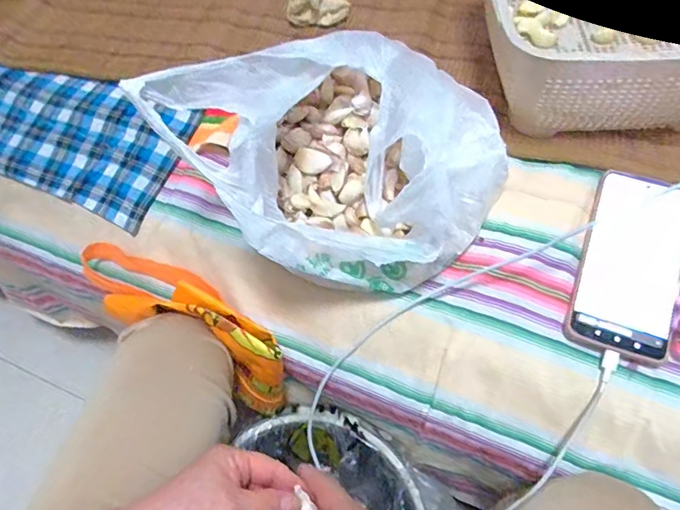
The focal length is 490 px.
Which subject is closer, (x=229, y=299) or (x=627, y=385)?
(x=627, y=385)

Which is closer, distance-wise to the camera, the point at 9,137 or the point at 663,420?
the point at 663,420

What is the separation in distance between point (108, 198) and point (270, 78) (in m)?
0.241

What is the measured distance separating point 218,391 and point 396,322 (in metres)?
0.166

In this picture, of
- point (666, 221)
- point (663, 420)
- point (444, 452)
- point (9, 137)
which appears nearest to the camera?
point (663, 420)

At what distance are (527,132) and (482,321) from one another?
0.630 ft

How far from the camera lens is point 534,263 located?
42.9cm

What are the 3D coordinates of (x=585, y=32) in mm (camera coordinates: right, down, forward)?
(266, -242, 536)

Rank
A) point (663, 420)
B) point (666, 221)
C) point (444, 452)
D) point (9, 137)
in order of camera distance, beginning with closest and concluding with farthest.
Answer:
point (663, 420)
point (666, 221)
point (444, 452)
point (9, 137)

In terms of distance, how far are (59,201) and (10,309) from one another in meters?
0.612

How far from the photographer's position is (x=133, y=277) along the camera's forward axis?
1.655ft

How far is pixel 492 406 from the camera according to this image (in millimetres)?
418

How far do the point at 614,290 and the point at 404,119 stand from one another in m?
0.225

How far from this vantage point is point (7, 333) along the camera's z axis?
97.2cm

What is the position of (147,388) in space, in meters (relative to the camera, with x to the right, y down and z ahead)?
(-0.151, 0.105, 0.385)

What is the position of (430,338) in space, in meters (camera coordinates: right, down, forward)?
(0.078, 0.072, 0.423)

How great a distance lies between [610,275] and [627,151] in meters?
0.128

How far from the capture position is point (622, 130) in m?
0.470

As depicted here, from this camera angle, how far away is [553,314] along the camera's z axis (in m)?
0.411

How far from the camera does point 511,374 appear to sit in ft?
1.355

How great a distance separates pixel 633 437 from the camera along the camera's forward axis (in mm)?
389

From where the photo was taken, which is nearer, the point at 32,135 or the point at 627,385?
the point at 627,385

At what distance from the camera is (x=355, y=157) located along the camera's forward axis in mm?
437
